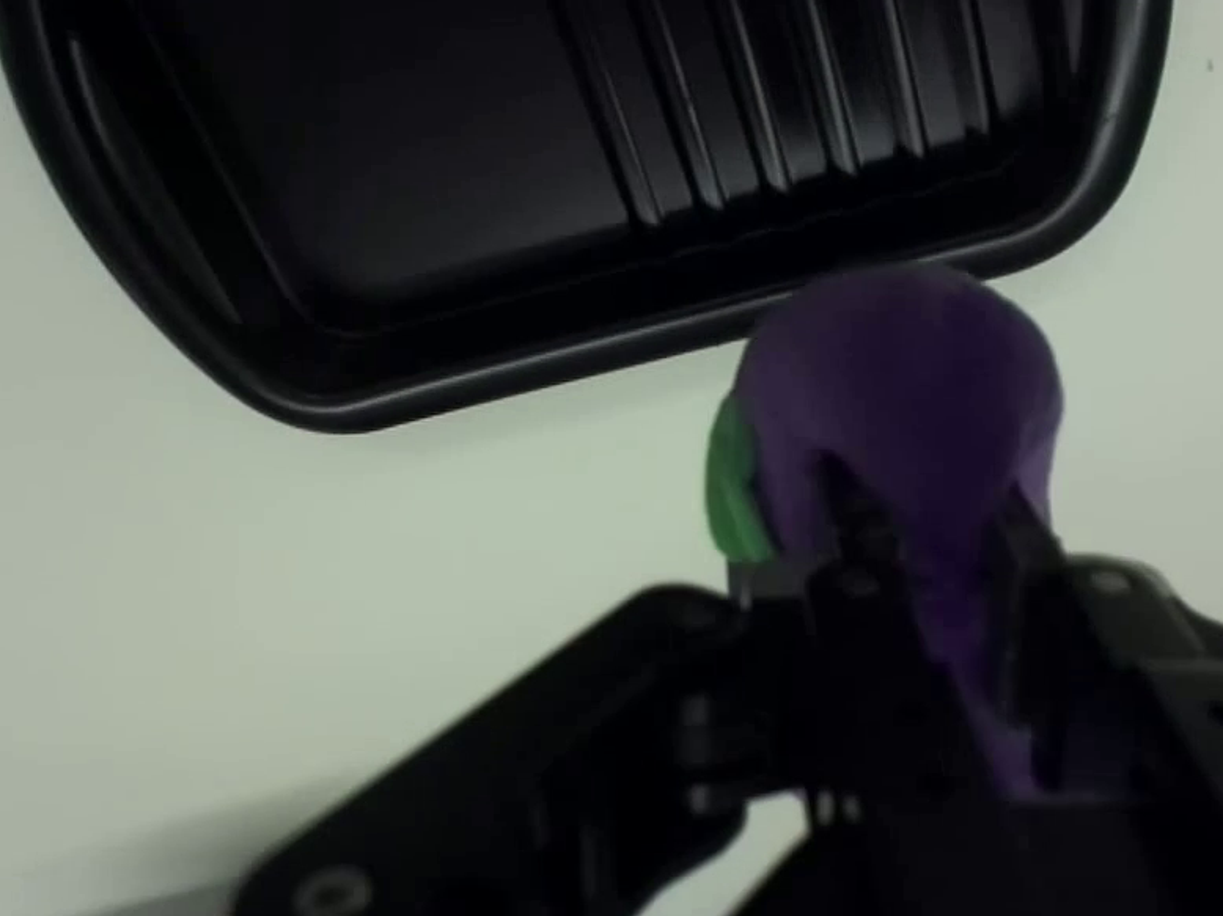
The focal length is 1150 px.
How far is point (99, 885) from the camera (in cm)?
46.1
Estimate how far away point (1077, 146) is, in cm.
26.1
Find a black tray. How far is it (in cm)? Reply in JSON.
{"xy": [492, 85], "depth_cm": 28.7}
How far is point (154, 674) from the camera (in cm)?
39.8
